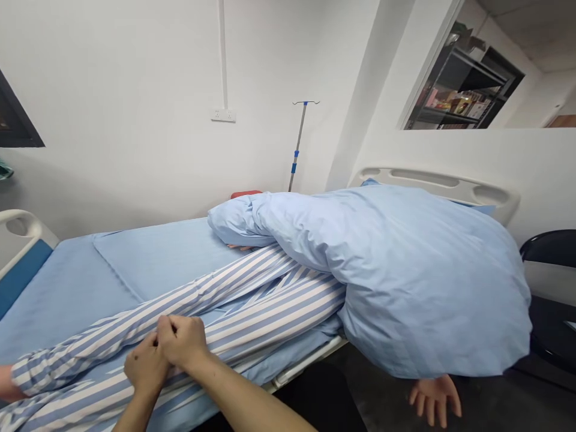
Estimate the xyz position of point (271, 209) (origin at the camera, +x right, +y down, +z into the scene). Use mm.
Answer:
(-60, -28, 631)

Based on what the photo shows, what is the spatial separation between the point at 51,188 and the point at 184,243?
908 millimetres

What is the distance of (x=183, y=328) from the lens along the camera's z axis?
11.43 inches

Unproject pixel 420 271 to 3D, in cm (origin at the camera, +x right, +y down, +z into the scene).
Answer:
(25.7, 14.5, 41.1)

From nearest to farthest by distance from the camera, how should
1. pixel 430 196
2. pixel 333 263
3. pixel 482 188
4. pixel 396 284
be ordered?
1. pixel 396 284
2. pixel 333 263
3. pixel 430 196
4. pixel 482 188

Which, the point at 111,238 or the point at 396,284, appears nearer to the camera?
the point at 396,284

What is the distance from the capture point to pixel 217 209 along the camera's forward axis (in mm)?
781

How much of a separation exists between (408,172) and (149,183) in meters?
1.775

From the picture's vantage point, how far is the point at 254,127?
50.76 inches

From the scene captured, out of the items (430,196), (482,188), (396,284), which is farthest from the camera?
(482,188)

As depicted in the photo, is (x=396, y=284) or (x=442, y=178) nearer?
(x=396, y=284)

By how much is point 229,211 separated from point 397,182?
120.1cm

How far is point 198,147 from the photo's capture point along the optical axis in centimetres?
119.1

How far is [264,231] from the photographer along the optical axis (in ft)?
2.265

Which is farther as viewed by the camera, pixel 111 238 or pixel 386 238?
pixel 111 238

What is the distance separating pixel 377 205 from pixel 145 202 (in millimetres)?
1395

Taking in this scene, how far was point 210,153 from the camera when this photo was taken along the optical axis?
4.126 feet

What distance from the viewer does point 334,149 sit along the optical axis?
1444mm

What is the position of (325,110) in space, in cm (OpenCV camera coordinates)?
(24.3, -94.3, 130.0)

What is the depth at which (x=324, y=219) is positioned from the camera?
52.4 cm

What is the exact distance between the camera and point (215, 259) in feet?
2.464

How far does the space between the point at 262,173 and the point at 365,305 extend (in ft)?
4.505

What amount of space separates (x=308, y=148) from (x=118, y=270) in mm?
1508
